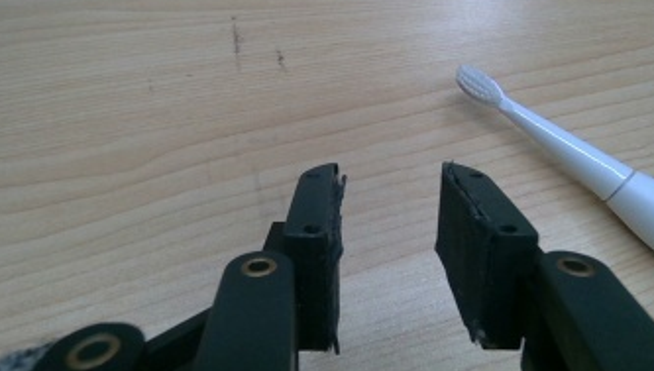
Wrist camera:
depth to the point at column 407, row 246 ... 16.1 centimeters
est. distance the point at column 456, row 120 to the point at column 26, row 238 ... 18.2 centimeters
the point at column 482, row 366 depth from viewpoint ... 13.9 centimeters
the point at column 2, row 313 camera distance ... 15.1 centimeters
the point at column 474, row 305 depth from viewpoint ... 8.2 centimeters
sensor-to-point at column 26, row 238 distance ... 16.6 centimeters
the point at column 2, row 313 ↔ the point at column 482, row 366 distance ... 16.3 centimeters
